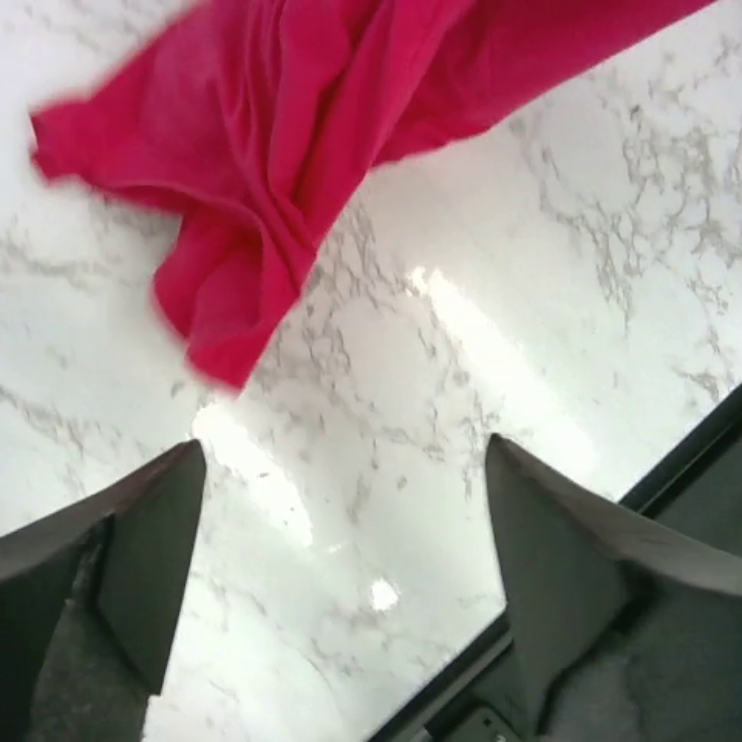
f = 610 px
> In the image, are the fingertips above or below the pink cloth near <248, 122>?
Below.
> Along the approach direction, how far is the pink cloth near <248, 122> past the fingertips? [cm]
27.0 cm.
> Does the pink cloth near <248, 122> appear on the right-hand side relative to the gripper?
No.
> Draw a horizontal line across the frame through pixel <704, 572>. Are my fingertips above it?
Yes.
